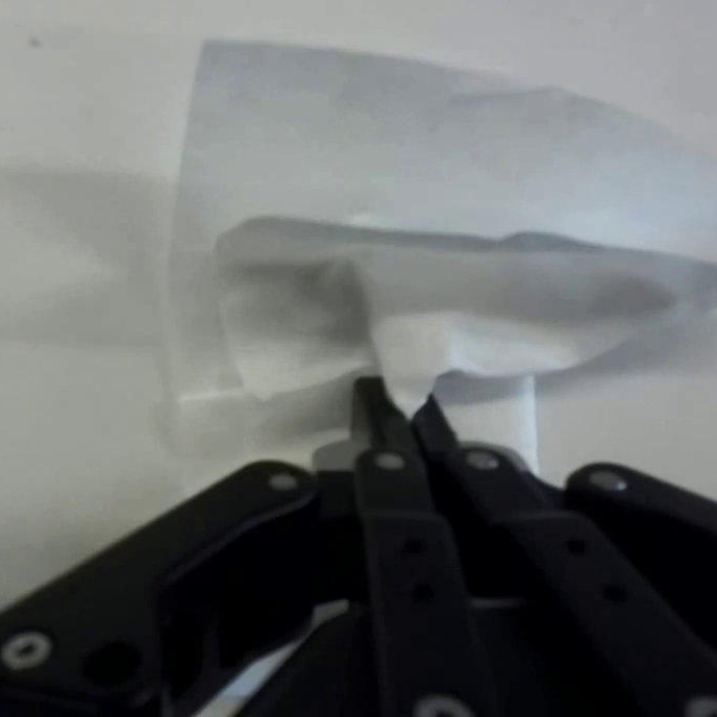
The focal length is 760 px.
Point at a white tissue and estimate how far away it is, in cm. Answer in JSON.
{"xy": [445, 220], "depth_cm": 15.7}
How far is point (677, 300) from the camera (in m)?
0.169
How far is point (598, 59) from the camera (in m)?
0.166
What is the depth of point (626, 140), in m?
0.160
